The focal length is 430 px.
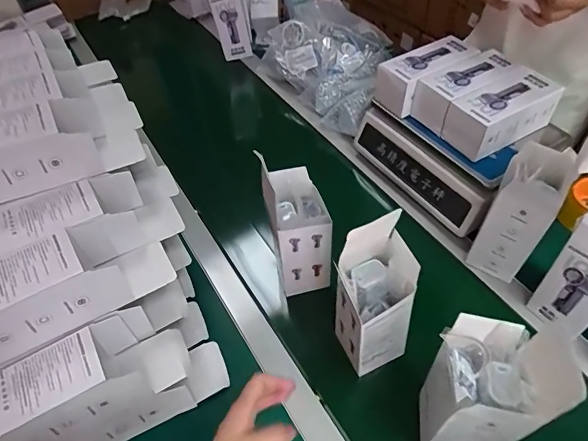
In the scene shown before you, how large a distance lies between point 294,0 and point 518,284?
34.84 inches

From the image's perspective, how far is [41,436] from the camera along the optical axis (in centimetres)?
44.3

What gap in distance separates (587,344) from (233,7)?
3.111ft

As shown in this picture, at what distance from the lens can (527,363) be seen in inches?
15.48

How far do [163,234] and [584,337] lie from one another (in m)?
0.582

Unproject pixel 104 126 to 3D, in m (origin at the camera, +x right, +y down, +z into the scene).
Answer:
(-0.255, -0.126, 0.579)

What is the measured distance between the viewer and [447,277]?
28.42 inches

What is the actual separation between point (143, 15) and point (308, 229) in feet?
3.621

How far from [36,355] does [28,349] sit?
1.0 cm

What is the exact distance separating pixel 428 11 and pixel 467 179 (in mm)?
1070

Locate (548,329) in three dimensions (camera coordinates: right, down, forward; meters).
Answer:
(0.227, 0.097, 0.383)

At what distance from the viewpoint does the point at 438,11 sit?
4.790 ft

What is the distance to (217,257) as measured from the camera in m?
0.895

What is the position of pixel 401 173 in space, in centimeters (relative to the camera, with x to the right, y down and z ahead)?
(18.6, -8.1, 74.4)

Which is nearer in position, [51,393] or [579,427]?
[51,393]

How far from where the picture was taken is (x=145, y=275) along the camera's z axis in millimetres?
520

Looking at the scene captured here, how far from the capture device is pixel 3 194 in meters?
0.502

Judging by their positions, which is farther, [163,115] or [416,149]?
[163,115]

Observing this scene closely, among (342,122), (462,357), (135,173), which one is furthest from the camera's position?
(342,122)

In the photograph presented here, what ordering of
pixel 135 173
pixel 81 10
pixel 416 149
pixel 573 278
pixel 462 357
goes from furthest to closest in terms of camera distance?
pixel 81 10 → pixel 416 149 → pixel 135 173 → pixel 573 278 → pixel 462 357

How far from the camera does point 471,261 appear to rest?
65.9cm

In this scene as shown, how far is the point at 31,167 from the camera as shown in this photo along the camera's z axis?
0.499m

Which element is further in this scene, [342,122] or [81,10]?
[81,10]
